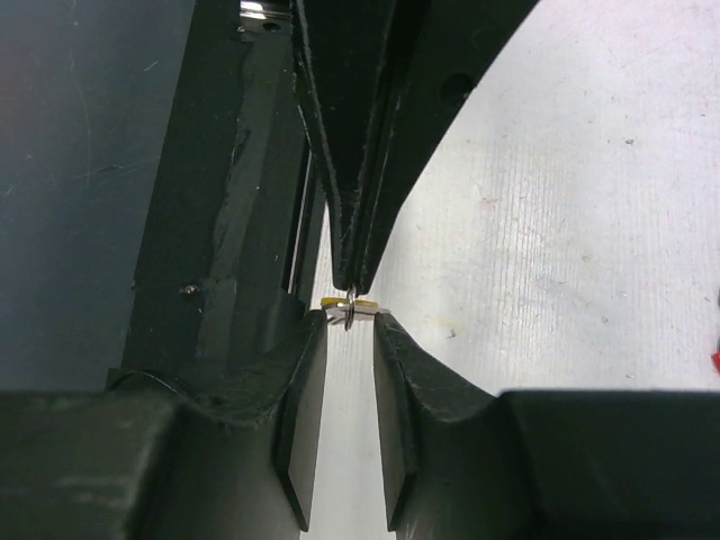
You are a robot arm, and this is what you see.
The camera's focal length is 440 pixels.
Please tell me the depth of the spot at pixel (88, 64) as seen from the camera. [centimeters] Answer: 43.5
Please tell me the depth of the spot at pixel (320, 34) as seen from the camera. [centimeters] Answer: 9.2
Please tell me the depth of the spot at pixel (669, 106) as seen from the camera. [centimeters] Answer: 31.9
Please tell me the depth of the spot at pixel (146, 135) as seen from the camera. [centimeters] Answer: 40.2
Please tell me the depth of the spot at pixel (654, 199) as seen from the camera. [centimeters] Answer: 30.7
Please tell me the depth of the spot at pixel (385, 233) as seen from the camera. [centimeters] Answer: 13.8
